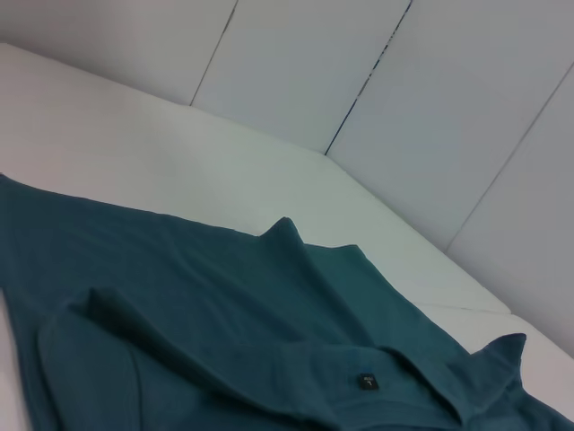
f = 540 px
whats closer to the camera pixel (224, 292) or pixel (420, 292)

Pixel (224, 292), by the look of it.

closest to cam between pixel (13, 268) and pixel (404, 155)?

pixel (13, 268)

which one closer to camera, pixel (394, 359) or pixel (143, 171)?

Pixel (394, 359), by the look of it.

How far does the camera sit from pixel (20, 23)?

Its depth is about 846 millimetres.

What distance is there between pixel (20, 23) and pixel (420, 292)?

Roughly 723 millimetres.

